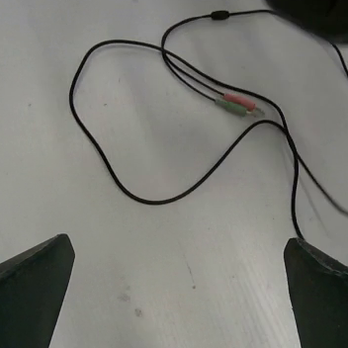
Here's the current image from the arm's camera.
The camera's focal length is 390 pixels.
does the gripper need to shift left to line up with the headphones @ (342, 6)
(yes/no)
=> no
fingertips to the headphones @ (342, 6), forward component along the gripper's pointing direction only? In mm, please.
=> 115 mm.
